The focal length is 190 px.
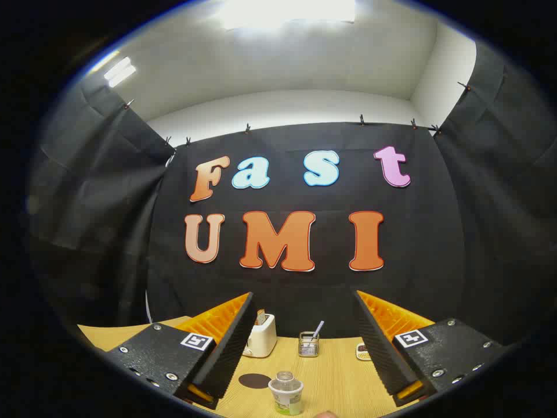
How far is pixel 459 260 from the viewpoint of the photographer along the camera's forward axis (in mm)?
476

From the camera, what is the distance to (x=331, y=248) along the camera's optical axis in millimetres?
651

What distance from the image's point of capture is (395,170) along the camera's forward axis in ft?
2.30

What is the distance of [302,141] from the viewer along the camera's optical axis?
0.89 metres

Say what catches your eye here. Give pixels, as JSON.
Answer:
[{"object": "bottle", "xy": [286, 393]}, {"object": "dark round coaster", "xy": [254, 380]}, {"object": "worktop", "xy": [333, 371]}]

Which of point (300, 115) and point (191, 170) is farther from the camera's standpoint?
point (300, 115)

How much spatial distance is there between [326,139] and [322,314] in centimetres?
89.1

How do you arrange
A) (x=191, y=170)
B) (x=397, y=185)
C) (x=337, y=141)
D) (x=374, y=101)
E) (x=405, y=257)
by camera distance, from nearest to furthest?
(x=405, y=257) → (x=397, y=185) → (x=337, y=141) → (x=191, y=170) → (x=374, y=101)

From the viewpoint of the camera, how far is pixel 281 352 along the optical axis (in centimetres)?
43.4

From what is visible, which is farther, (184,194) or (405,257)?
(184,194)

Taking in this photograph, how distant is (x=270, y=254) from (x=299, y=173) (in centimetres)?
40.5

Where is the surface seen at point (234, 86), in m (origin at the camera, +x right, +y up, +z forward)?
(-0.490, 1.398, 1.491)

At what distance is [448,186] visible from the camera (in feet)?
1.99

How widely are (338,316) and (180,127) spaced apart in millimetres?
2145

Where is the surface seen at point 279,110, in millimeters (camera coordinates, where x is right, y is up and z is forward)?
(-20, 951, 1407)

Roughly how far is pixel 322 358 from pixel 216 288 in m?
0.53

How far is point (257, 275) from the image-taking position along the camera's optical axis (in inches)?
27.17

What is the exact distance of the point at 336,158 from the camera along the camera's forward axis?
0.80 metres
